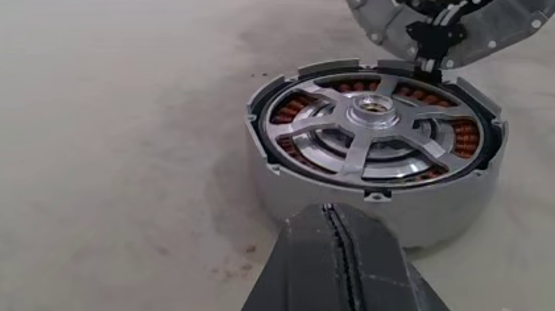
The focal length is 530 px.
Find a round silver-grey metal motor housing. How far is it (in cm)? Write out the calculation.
Pixel: (380, 141)
Opposite edges: (246, 120), (498, 174)
Apparent size = √((498 - 246)² + (174 - 120)²) = 258 px
Real size ≈ 9.1 cm
Depth = focal length × real size / apparent size = 530 × 9.1 / 258 = 18.7 cm
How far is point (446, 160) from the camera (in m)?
0.177
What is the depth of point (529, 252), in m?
0.175
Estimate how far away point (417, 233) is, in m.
0.171
